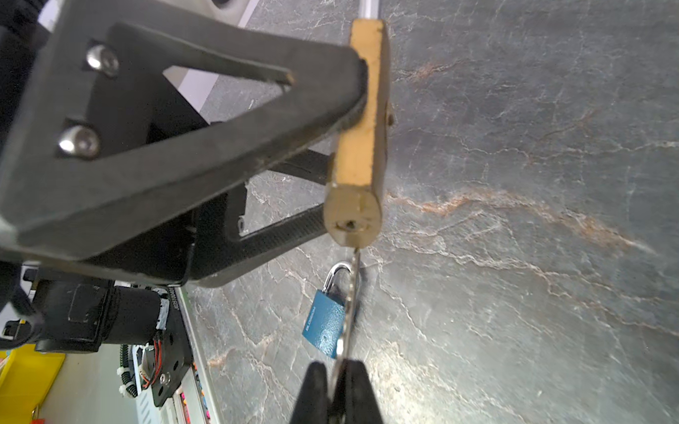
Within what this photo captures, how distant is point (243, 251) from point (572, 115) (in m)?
0.194

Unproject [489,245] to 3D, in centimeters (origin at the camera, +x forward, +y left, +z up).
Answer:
(20.8, -8.9, -1.8)

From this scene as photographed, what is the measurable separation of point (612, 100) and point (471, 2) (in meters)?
0.133

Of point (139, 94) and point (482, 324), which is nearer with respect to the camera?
point (139, 94)

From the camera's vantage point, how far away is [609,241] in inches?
6.73

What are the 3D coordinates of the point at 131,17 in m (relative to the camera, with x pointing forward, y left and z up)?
(0.082, 0.053, 0.046)

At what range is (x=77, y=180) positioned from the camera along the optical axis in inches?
2.68

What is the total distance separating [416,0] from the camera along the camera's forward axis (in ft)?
0.995

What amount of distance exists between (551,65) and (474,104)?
0.049 meters

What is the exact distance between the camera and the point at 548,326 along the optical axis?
0.587 feet

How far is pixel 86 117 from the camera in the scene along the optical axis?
0.074 metres

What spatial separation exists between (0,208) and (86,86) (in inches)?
1.17

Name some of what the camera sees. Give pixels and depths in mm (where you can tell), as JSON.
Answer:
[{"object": "key", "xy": [349, 311]}, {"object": "brass padlock", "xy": [359, 127], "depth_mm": 78}]

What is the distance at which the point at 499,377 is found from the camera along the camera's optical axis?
187 millimetres

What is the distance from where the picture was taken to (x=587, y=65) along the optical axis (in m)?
0.197

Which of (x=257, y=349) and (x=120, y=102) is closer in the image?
(x=120, y=102)

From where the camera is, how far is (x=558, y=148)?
19.6cm

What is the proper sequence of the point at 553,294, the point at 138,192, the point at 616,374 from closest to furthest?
the point at 138,192, the point at 616,374, the point at 553,294
